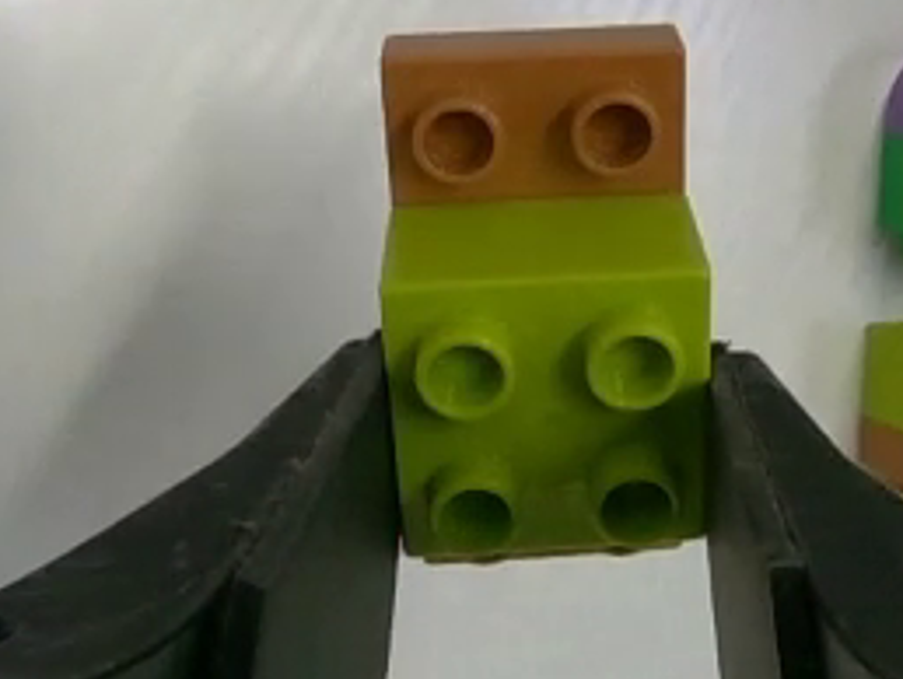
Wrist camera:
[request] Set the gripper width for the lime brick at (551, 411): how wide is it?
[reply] Roughly 3.1 cm.
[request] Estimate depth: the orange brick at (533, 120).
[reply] That's 14.3 cm.
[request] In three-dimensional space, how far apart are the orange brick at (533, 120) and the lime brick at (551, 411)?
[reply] Straight line: 3.1 cm.
